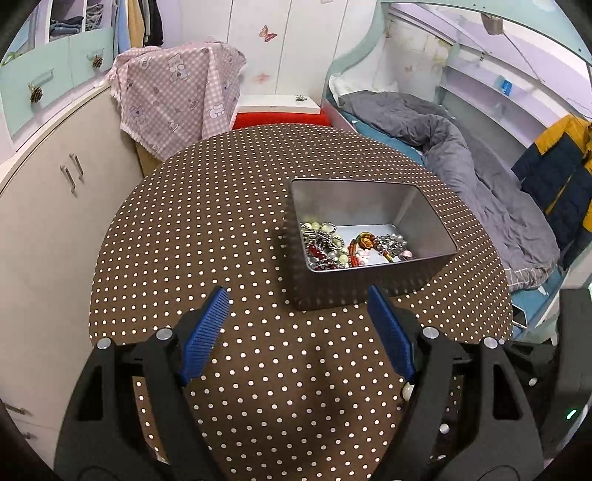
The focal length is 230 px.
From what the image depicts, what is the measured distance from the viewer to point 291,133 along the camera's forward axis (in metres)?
0.396

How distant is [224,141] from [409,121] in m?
1.157

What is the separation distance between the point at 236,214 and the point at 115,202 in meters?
0.897

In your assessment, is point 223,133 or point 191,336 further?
point 223,133

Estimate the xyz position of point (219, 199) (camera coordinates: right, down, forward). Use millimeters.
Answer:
(-93, -36, 262)

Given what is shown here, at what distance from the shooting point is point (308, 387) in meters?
0.145

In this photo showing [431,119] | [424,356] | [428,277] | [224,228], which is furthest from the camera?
[431,119]

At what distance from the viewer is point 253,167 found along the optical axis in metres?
0.310

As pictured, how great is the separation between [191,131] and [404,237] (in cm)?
98.5

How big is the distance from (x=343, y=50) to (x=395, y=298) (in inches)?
70.68

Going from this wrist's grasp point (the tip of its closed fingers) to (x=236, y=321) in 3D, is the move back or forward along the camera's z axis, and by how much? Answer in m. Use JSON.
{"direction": "forward", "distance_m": 0.043}

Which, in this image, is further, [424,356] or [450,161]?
[450,161]

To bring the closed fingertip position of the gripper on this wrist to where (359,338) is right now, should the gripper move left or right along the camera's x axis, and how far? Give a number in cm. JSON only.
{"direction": "right", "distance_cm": 5.5}

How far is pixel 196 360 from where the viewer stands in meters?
0.070

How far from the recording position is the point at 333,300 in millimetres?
180

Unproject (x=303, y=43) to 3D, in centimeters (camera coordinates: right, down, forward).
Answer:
(4.8, -131.9, 122.0)

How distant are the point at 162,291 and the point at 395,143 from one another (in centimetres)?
126.6

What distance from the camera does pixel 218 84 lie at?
765 mm

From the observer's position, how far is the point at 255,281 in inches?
7.89

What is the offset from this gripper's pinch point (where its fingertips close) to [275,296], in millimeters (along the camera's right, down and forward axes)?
(-18, 24, 63)

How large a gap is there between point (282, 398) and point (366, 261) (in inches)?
6.09

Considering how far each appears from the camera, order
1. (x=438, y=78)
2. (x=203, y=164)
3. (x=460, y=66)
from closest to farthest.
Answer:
(x=203, y=164) < (x=460, y=66) < (x=438, y=78)

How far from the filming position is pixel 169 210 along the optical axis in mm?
240

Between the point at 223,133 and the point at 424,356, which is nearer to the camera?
the point at 424,356

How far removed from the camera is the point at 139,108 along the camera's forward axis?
73.7 centimetres

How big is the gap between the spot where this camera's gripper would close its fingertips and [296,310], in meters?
0.067

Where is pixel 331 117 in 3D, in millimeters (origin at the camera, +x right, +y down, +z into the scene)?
(249, -807, 1503)
